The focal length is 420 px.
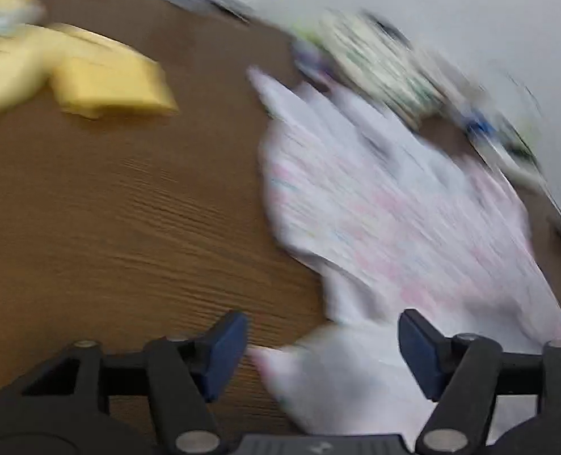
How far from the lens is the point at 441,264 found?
32.5 cm

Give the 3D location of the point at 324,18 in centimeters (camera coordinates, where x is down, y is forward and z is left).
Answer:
(-37.6, 70.1, -7.3)

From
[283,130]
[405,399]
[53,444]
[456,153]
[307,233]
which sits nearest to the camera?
[53,444]

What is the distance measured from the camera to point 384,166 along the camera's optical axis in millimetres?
411

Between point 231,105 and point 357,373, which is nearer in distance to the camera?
point 357,373

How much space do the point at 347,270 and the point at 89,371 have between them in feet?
0.690

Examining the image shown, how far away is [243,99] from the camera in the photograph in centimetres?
44.7

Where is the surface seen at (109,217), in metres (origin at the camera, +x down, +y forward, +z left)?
(-0.005, 0.260, 0.111)

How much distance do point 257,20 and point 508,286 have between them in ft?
1.943

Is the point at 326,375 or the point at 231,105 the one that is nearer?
the point at 326,375

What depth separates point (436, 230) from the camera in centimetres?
37.6

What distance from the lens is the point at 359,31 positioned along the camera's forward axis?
0.584 m

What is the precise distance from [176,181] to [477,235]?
0.309 meters

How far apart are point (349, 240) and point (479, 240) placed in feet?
0.627

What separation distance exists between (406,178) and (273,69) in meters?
0.258

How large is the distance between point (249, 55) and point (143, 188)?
0.335 meters

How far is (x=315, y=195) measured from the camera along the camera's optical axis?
1.099 ft

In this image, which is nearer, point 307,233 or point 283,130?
point 307,233

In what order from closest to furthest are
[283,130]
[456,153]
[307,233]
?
[307,233], [283,130], [456,153]

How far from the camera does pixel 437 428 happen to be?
62 millimetres

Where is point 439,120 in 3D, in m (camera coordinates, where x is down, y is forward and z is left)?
(-0.187, 0.689, -0.274)

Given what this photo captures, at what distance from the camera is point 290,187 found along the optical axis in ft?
1.077

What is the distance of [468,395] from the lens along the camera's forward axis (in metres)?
0.073
